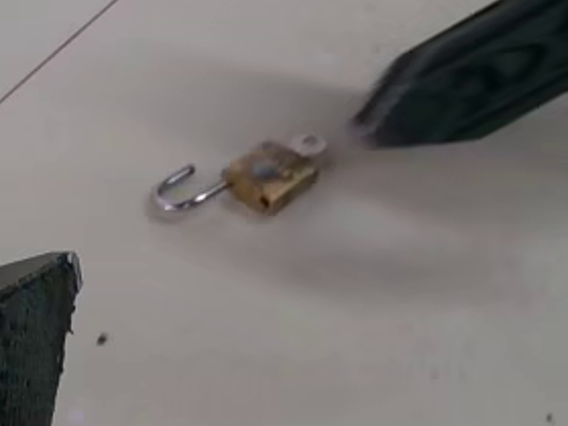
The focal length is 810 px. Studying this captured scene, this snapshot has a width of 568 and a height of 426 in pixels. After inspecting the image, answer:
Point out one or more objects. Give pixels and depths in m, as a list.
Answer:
- padlock (269, 172): 0.256 m
- key (308, 147): 0.270 m

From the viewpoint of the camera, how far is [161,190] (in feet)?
0.82

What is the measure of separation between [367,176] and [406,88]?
4.8 centimetres

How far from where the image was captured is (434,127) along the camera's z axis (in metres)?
0.22

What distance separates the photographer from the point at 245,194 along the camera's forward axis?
250 millimetres

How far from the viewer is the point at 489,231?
24.5cm

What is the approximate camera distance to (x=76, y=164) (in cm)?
26.0

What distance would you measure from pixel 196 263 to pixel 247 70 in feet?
0.32

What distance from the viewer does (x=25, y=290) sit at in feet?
0.28

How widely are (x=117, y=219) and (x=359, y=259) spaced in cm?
7.4

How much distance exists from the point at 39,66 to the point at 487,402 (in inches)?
7.88

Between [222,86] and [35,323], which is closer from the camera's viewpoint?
[35,323]

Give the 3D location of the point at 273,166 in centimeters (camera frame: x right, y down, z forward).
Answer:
(-0.3, -1.5, 25.8)

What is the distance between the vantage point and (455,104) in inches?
8.68

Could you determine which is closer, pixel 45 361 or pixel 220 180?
pixel 45 361

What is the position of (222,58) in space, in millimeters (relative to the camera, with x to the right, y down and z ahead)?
(-23, -59, 307)

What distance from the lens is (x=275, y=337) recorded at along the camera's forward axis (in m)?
0.22
